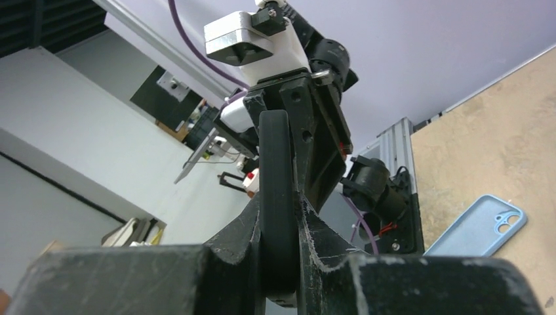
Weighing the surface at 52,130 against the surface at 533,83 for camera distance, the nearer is the surface at 533,83.
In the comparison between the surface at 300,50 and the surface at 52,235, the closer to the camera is the surface at 300,50.
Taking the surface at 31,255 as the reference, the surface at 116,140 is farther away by 60 cm.
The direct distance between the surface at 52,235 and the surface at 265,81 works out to 282 cm.
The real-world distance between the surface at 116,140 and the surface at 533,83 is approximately 303 cm.
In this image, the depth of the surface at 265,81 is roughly 25 cm.
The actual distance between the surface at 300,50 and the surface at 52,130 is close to 300 cm.
